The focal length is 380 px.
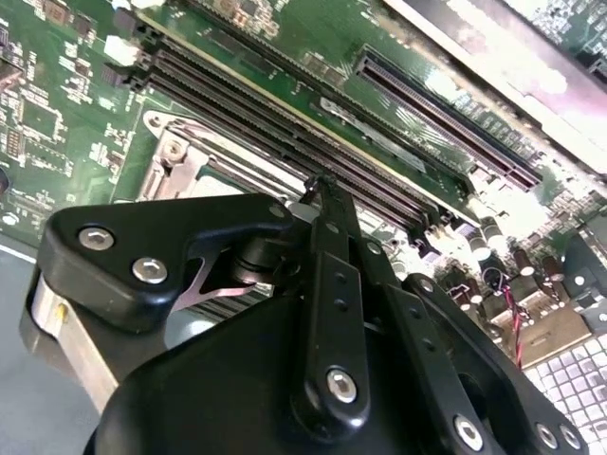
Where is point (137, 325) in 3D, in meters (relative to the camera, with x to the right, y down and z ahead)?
(-0.032, 0.020, 0.073)

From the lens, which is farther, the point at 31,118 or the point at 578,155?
the point at 31,118

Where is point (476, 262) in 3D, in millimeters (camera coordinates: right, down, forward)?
(91, 20, 196)

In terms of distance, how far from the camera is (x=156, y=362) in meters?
0.062

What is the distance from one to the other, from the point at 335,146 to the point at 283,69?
4.1cm

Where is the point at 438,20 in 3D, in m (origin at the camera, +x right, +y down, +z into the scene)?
(0.025, -0.037, 0.067)

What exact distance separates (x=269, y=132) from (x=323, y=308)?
0.099m

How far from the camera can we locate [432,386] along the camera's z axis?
0.237 ft

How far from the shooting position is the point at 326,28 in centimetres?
13.3

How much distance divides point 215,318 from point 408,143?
0.162m

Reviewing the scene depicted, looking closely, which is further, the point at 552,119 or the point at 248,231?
the point at 248,231

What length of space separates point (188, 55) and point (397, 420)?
139 millimetres

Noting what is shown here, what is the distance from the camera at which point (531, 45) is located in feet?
0.224

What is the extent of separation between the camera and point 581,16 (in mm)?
123

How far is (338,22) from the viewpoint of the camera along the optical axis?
5.15 inches

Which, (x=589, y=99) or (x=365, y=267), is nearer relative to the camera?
(x=589, y=99)

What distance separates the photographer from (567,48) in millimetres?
130

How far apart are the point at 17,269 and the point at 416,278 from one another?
0.708 feet

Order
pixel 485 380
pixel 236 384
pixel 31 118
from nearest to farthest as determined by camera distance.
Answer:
pixel 236 384 → pixel 485 380 → pixel 31 118

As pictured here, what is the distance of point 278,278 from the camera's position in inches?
4.41

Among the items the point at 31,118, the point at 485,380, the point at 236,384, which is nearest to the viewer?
the point at 236,384

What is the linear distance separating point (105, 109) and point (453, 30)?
146 mm

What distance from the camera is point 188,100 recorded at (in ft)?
0.493
